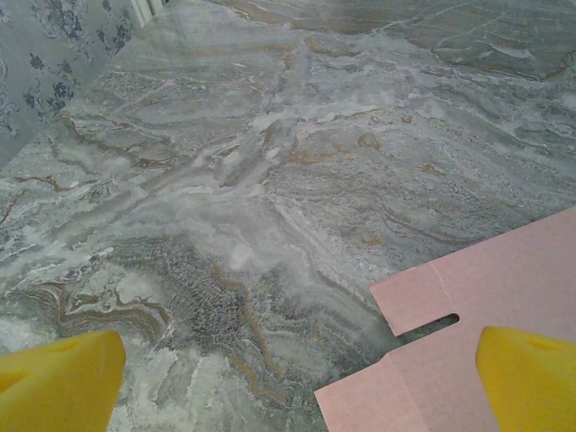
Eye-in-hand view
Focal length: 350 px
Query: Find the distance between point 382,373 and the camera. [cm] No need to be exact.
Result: 14 cm.
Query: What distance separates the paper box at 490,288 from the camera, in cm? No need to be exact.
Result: 16 cm.
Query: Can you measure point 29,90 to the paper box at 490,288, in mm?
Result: 363 mm.
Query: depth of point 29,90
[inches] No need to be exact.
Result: 11 in.
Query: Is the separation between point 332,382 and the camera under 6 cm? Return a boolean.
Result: False
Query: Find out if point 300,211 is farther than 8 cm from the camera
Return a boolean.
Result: True
